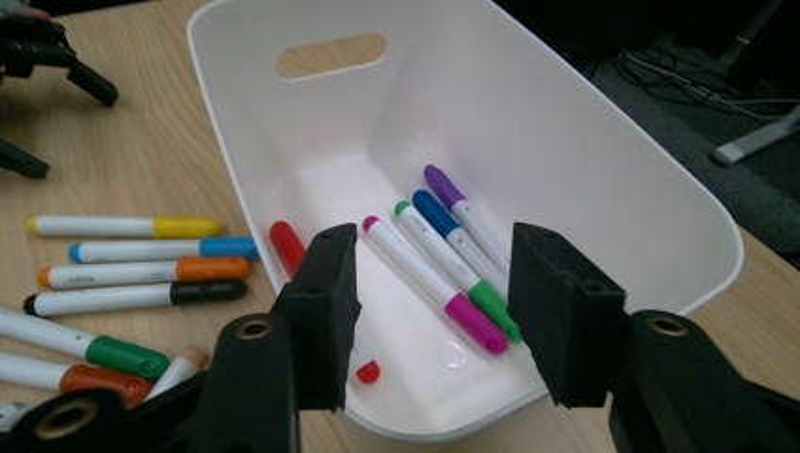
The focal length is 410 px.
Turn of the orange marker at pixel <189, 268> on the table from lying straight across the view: 6°
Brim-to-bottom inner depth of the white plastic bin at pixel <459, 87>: 14.3 cm
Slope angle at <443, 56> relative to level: 82°
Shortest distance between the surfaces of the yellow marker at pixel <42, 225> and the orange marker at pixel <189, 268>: 2.3 cm
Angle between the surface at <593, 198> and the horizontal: 90°
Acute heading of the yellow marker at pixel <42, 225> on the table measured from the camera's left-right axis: 1°
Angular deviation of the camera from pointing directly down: 36°
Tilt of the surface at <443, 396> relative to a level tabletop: 1°
